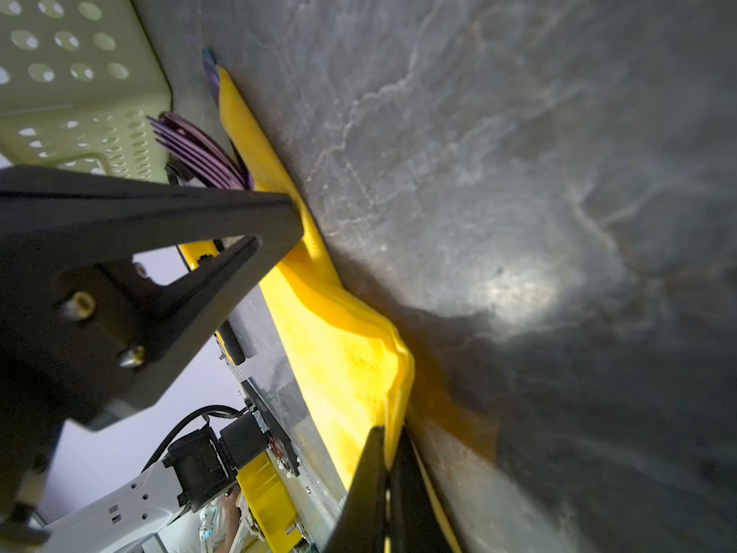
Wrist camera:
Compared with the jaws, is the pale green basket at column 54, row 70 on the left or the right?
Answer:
left
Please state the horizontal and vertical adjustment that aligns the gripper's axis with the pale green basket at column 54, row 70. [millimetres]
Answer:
left by 165 millimetres, then up by 100 millimetres
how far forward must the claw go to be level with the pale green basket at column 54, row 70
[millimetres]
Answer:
120 millimetres
